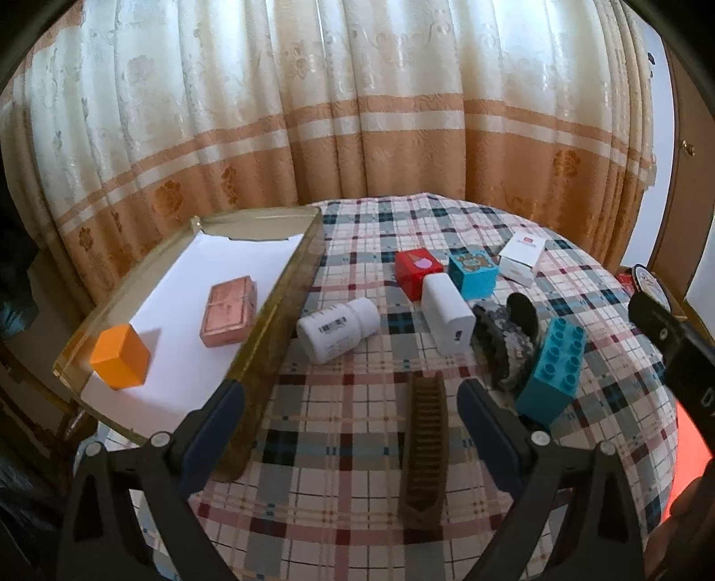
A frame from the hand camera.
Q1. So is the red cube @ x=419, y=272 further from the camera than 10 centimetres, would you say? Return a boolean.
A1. True

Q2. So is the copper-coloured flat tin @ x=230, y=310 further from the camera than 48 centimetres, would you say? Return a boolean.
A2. False

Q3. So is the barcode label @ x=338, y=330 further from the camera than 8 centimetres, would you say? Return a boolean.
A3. True

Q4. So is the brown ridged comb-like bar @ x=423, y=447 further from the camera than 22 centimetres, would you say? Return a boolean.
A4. False

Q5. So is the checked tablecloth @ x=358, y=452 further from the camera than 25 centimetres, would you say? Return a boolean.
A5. False

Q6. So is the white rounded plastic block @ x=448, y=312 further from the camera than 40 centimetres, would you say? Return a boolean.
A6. False

